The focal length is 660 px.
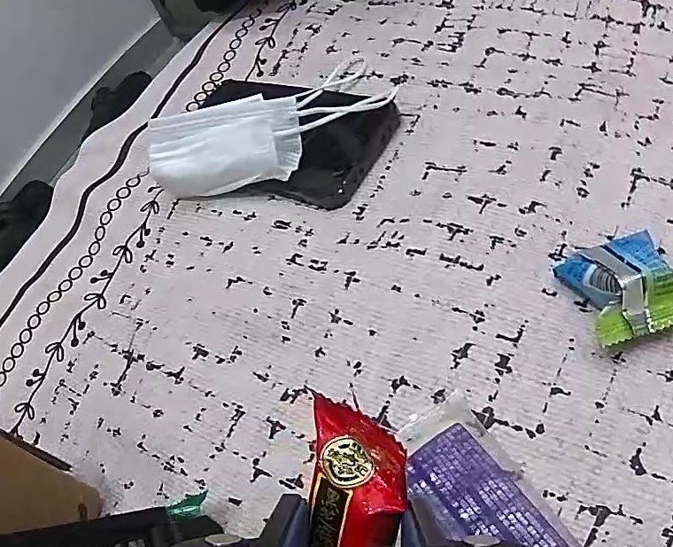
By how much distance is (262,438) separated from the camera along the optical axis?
0.965 feet

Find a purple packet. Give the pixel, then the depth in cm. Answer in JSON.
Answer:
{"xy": [477, 494], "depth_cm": 21.6}

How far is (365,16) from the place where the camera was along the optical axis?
45.1 cm

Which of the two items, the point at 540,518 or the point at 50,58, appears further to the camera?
the point at 50,58

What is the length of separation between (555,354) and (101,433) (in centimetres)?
23.7

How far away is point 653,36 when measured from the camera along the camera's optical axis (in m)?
0.348

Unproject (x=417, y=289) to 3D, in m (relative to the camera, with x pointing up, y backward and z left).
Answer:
(-0.007, -0.306, -0.038)

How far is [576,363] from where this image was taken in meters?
0.257

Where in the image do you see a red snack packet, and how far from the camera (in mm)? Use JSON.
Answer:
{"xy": [351, 522], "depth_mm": 127}

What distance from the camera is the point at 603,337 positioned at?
0.801 feet

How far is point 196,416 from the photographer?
31.3 centimetres

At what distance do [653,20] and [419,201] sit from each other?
19.2 centimetres

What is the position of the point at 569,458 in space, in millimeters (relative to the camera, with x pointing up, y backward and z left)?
(-70, -236, -90)

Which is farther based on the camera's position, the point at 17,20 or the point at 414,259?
the point at 17,20

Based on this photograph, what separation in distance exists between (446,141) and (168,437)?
21.4cm

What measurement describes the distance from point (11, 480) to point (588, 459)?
9.44 inches

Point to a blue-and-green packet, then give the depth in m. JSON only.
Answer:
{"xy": [629, 287], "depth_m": 0.239}

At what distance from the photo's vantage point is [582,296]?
0.904 ft

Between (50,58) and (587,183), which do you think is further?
(50,58)

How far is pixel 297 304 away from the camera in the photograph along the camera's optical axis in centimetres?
32.4
